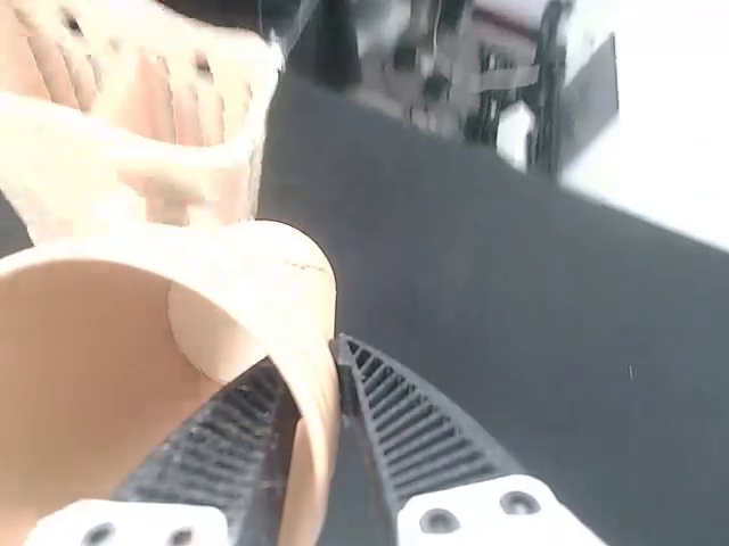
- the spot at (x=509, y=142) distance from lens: 1.53 m
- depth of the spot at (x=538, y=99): 1.55 m
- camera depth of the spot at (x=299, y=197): 0.39 m
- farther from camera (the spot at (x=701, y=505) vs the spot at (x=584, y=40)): the spot at (x=584, y=40)
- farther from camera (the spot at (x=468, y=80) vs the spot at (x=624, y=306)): the spot at (x=468, y=80)
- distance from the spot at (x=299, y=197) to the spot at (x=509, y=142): 1.27 m
